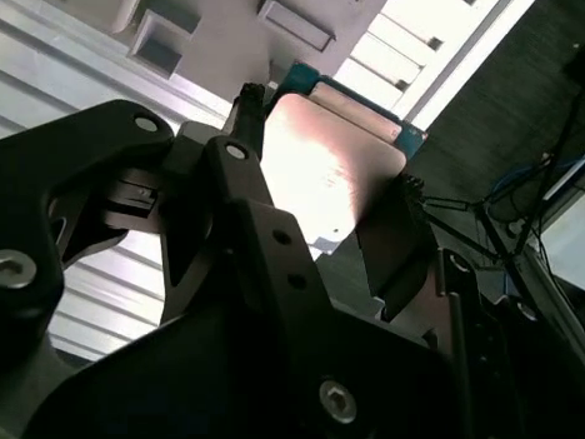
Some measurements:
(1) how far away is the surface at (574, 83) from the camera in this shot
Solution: I'd say 126.9 cm.
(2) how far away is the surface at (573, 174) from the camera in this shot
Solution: I'd say 117.6 cm.
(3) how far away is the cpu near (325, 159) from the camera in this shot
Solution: I'd say 14.2 cm.
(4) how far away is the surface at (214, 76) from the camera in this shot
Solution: I'd say 37.9 cm.
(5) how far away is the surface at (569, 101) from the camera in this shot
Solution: I'd say 130.3 cm.
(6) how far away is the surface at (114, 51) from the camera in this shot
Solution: I'd say 37.3 cm.
